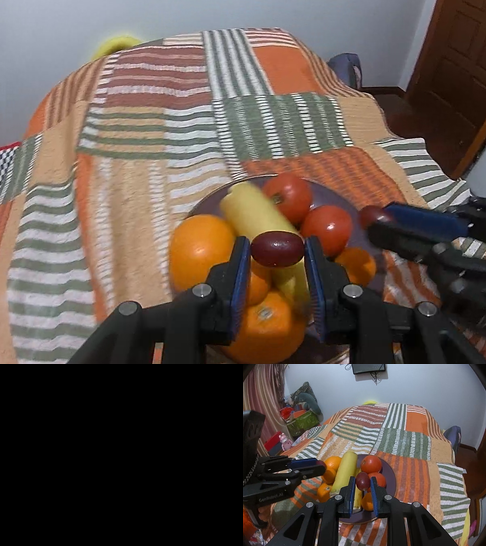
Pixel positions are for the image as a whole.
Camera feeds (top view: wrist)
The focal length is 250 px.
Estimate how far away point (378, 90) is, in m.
1.90
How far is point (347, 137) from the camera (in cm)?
41.8
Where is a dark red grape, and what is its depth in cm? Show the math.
Location: (277, 249)
Opposite edges: (277, 230), (277, 268)
Apparent size = 268 - 230 = 38 px
True size ≈ 1.8 cm
Distance from the camera = focal length × true size / apparent size = 250 × 1.8 / 38 = 11.8 cm
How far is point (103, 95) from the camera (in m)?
0.30
